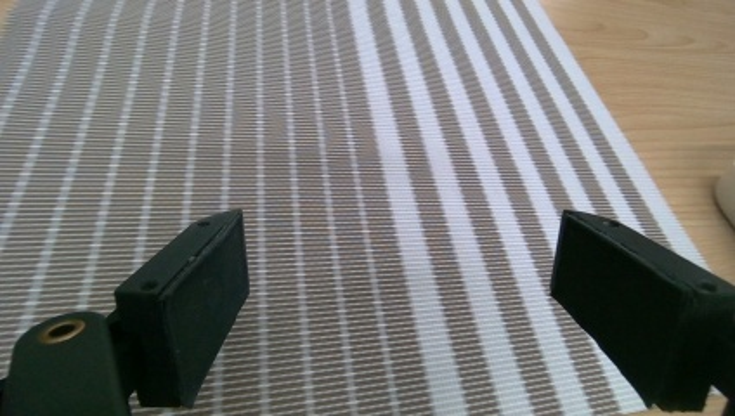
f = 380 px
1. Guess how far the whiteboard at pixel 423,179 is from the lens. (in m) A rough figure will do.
I can't answer that: there isn't a whiteboard in the photo.
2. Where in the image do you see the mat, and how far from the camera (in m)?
347,174, 0.15 m
